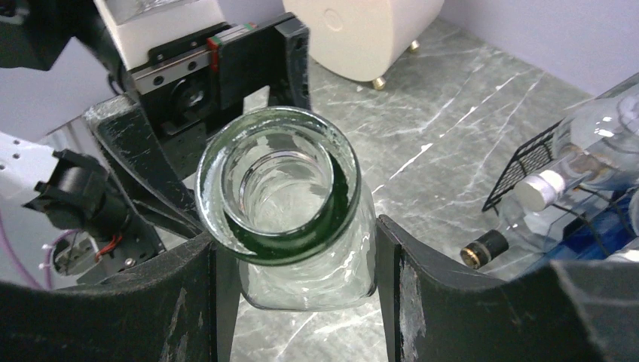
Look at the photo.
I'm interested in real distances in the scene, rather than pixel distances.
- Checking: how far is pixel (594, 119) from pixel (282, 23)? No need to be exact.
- approximately 32 cm
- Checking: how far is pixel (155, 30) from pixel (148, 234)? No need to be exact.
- approximately 42 cm
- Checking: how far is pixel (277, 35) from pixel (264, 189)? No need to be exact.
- approximately 13 cm
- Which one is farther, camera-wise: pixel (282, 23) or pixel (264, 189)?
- pixel (282, 23)
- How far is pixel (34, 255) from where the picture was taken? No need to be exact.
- approximately 51 cm
